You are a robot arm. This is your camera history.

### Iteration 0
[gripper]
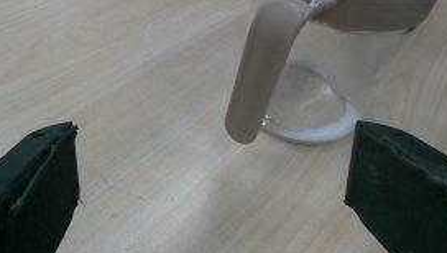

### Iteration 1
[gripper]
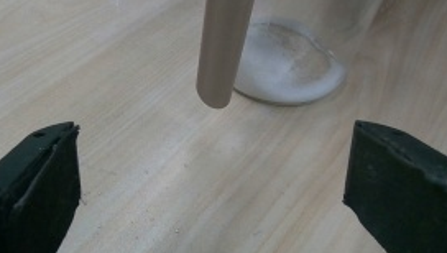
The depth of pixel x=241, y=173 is 16.8 centimetres.
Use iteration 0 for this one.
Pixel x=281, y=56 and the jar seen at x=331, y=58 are 4.5 centimetres apart.
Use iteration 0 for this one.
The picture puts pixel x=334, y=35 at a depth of 16.0 centimetres.

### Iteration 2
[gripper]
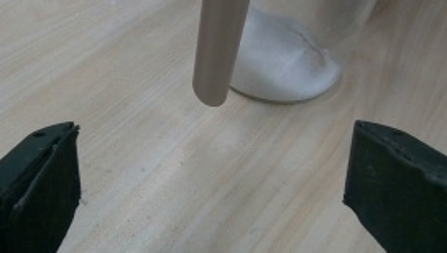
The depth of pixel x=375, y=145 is 8.8 centimetres.
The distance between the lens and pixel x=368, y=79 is 21.8 centimetres.

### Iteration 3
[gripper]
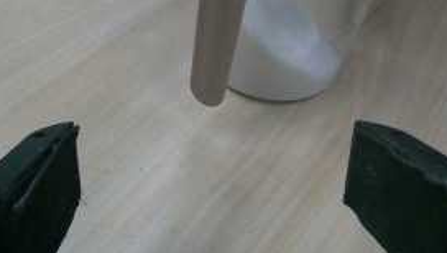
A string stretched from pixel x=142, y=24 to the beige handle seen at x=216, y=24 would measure 11.4 centimetres.
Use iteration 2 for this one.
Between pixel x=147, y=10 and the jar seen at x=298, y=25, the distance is 11.7 centimetres.
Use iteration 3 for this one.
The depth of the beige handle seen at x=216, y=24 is 12.9 centimetres.
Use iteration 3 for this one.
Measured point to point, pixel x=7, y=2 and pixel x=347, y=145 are 23.1 centimetres apart.
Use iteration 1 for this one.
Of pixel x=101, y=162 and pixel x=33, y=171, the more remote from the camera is pixel x=101, y=162.
